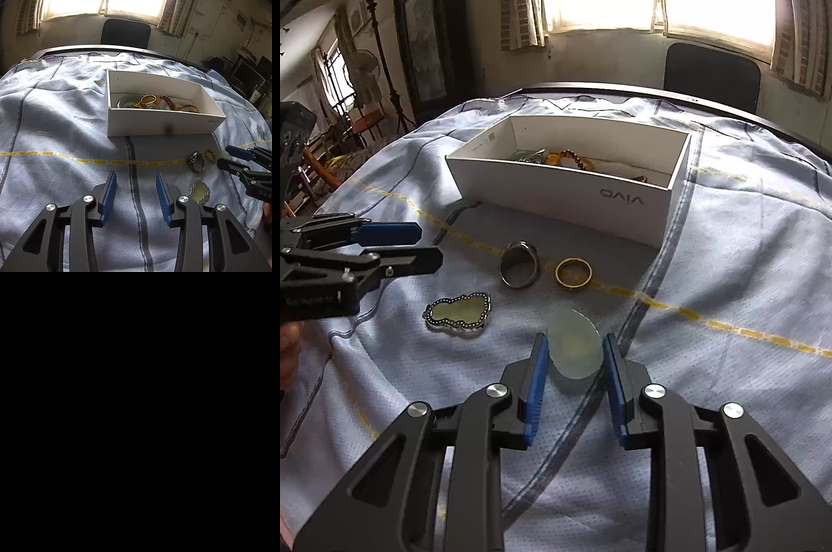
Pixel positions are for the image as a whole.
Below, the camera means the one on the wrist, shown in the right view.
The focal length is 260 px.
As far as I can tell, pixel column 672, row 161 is 191 mm from the camera.
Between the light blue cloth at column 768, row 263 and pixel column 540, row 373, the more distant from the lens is the light blue cloth at column 768, row 263.
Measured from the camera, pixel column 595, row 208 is 159 mm away.
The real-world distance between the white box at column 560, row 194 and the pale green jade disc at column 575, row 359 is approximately 103 mm.
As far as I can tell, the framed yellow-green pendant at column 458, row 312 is 145 mm from the camera.
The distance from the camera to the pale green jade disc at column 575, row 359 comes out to 121 mm.
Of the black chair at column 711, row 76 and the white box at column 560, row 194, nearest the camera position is the white box.
